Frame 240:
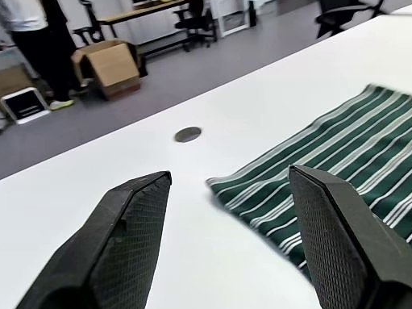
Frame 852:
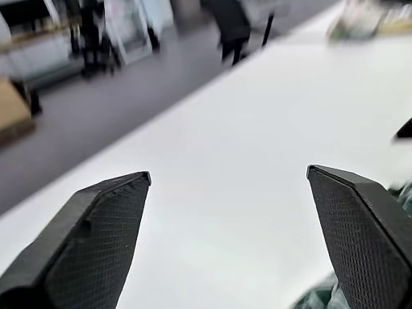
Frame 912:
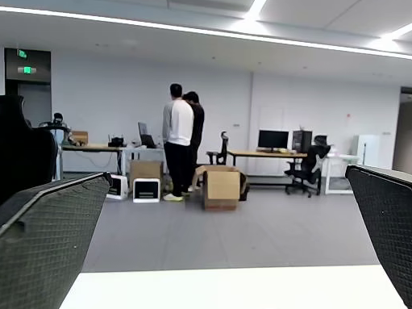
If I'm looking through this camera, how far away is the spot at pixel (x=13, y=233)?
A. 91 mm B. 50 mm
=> B. 50 mm
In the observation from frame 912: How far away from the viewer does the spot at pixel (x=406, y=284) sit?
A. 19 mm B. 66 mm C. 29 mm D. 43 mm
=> B. 66 mm
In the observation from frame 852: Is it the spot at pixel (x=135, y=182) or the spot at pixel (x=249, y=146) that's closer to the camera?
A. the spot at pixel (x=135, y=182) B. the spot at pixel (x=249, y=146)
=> A. the spot at pixel (x=135, y=182)
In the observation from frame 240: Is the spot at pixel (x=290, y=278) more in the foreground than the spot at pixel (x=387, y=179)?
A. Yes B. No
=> A. Yes
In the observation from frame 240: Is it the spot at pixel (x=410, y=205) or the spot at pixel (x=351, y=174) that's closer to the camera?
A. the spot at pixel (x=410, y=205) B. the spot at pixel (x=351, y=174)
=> A. the spot at pixel (x=410, y=205)
